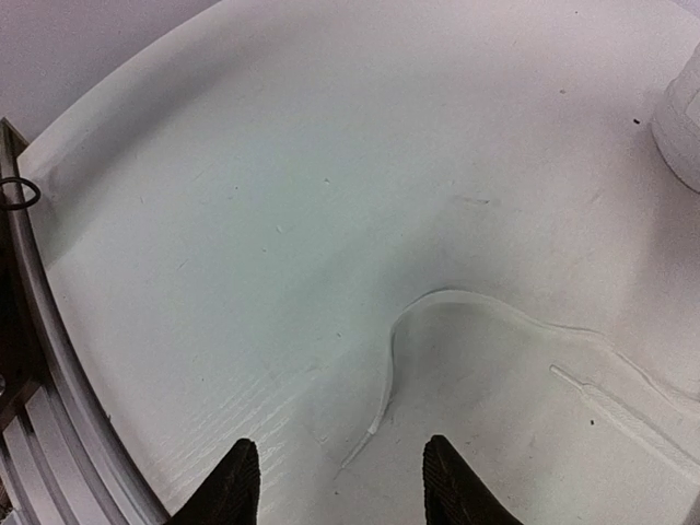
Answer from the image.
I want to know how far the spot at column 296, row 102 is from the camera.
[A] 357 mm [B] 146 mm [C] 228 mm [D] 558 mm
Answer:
C
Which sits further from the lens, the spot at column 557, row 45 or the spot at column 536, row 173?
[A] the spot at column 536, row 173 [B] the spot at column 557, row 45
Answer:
B
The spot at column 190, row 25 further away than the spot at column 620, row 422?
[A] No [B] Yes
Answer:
B
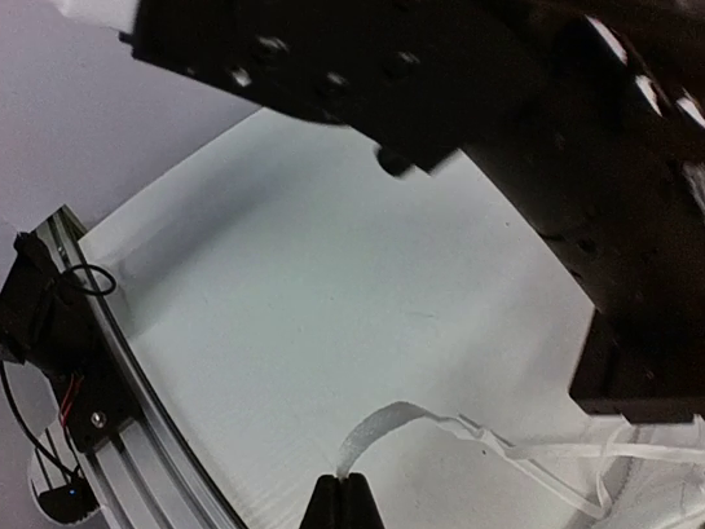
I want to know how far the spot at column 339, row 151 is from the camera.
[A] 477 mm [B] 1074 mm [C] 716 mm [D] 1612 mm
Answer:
A
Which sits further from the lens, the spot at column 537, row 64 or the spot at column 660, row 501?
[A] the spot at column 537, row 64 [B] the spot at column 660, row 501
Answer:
B
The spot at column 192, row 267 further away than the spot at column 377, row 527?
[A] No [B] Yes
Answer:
B
